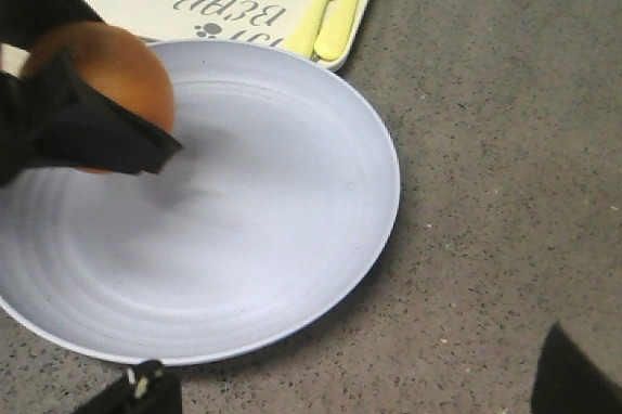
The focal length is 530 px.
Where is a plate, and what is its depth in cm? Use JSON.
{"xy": [196, 262], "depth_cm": 29.0}
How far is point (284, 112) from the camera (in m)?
0.350
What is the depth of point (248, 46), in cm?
34.7
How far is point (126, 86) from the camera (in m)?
0.253
